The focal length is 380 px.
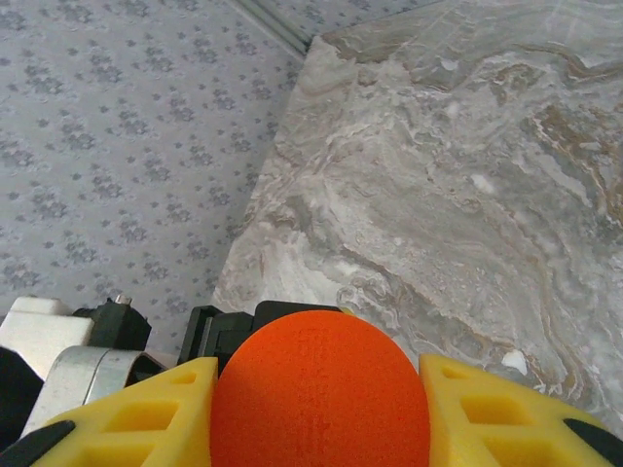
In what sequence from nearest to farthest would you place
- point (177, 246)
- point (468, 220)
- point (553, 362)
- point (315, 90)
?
point (553, 362) < point (468, 220) < point (315, 90) < point (177, 246)

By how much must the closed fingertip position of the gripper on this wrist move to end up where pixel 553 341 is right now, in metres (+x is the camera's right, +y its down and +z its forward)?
(0.201, 0.055, 0.223)

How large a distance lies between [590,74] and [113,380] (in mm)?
450

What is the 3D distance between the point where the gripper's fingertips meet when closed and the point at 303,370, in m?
0.019

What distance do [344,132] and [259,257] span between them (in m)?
0.249

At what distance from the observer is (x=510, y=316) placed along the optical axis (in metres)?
0.345

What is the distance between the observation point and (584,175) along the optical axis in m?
0.336

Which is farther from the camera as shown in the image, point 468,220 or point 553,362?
point 468,220

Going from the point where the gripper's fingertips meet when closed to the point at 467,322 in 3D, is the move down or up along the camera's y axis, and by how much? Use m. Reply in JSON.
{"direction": "down", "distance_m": 0.052}

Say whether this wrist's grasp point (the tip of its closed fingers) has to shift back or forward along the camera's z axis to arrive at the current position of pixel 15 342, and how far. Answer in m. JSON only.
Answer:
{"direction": "forward", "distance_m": 0.026}

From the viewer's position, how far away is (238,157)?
767mm

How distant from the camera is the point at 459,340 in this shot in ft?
1.216

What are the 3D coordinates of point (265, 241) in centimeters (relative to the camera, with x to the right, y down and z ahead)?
(-8.2, 1.3, 65.3)

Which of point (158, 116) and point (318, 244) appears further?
point (158, 116)

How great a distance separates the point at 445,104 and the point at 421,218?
148 mm

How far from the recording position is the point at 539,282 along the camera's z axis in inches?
13.24

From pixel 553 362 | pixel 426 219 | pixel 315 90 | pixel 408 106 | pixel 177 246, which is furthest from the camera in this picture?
pixel 177 246

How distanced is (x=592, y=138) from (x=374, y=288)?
26.4 cm

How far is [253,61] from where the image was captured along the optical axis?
746 millimetres

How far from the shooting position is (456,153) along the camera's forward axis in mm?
436

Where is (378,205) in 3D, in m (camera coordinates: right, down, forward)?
(0.085, -0.037, 0.497)

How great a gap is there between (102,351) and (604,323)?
1.137 feet

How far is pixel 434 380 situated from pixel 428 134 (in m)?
0.441

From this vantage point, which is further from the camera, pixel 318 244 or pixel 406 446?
pixel 318 244

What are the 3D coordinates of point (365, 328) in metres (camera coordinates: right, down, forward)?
(0.011, 0.020, 0.080)

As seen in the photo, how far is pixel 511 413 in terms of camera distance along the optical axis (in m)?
0.065

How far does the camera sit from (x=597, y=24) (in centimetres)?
36.6
